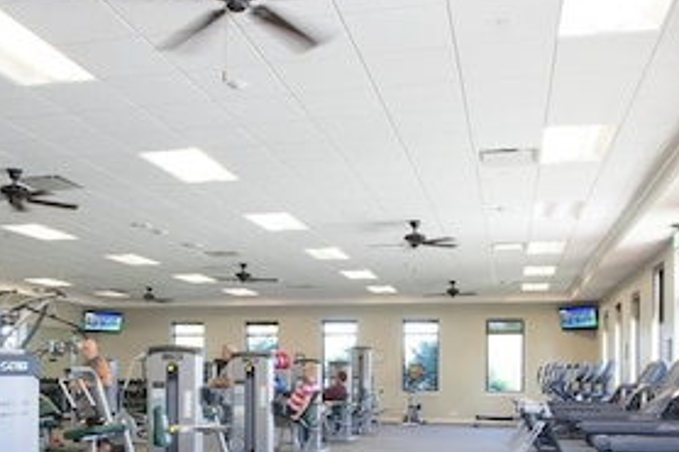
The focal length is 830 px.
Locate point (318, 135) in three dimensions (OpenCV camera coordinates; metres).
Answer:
(-0.18, -0.69, 6.64)

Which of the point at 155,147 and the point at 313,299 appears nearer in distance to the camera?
the point at 155,147

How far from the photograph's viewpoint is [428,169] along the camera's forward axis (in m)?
7.83

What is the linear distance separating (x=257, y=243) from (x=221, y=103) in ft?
19.5

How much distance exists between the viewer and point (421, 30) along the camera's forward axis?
4729 mm

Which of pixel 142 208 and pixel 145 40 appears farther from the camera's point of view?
pixel 142 208

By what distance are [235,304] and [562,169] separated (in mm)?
13673

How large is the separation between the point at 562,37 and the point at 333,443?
30.6 ft

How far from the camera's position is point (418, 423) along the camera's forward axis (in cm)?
1820

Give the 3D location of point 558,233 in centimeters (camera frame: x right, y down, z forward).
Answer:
(282, 14, 1135)

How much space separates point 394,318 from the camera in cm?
2026

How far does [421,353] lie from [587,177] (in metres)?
12.5

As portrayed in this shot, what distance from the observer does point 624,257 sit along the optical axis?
40.1ft

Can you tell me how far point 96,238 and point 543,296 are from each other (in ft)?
38.7

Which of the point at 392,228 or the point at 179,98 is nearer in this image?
the point at 179,98

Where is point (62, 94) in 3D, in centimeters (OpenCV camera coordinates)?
(-185, -87, 551)

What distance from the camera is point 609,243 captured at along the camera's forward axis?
11536 millimetres

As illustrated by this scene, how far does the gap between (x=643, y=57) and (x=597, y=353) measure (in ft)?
51.6

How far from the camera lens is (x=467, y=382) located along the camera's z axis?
19.8 meters

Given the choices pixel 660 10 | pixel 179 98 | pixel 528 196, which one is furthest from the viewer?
pixel 528 196

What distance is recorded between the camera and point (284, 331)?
68.0 feet

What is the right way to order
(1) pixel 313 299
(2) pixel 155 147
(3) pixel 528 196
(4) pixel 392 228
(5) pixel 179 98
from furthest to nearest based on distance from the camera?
(1) pixel 313 299
(4) pixel 392 228
(3) pixel 528 196
(2) pixel 155 147
(5) pixel 179 98

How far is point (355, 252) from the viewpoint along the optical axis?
12.7 meters
